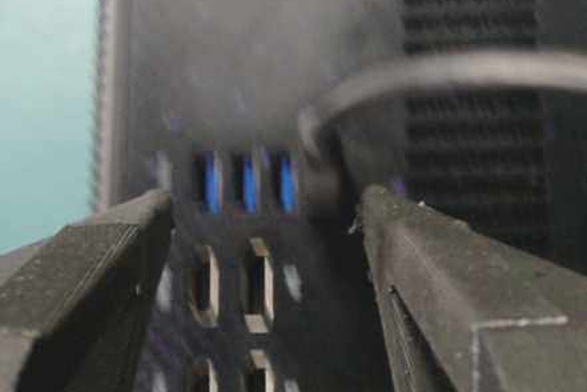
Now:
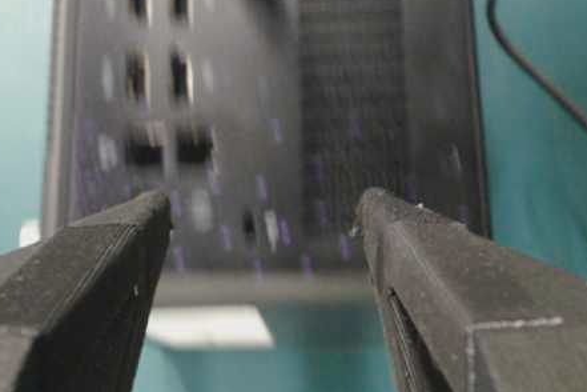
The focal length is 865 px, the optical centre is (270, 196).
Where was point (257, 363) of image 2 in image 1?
out of view
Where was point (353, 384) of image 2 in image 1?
out of view
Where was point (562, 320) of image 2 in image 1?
on the gripper
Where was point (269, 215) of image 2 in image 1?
out of view
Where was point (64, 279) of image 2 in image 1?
on the gripper
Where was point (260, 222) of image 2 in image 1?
out of view
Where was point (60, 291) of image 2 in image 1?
on the gripper
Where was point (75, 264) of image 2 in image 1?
on the gripper
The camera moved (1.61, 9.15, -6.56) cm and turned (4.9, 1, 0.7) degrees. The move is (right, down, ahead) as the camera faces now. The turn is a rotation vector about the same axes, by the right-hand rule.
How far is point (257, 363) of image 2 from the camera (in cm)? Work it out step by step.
In image 1: out of view, so can't triangulate
Depth by eye: about 39.3 cm
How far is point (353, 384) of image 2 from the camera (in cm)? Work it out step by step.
In image 1: out of view, so can't triangulate
Depth by eye: about 39.1 cm
